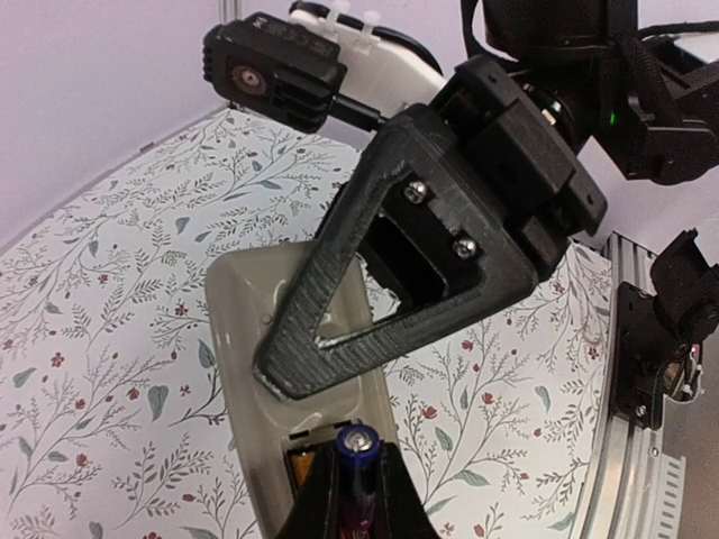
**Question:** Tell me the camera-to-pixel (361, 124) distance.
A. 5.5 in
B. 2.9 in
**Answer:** A. 5.5 in

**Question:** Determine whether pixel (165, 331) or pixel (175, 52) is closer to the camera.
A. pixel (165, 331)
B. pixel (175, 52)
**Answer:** A. pixel (165, 331)

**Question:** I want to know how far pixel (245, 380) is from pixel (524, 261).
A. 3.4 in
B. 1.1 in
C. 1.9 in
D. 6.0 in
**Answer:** A. 3.4 in

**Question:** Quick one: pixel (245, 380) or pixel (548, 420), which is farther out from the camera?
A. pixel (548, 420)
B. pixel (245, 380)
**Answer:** A. pixel (548, 420)

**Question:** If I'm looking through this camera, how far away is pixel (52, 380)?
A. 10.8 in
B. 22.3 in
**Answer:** A. 10.8 in

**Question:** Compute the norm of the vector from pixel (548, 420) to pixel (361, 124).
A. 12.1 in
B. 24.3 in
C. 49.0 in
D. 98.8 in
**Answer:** A. 12.1 in

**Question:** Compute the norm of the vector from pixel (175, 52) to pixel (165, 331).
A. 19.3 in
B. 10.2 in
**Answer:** A. 19.3 in

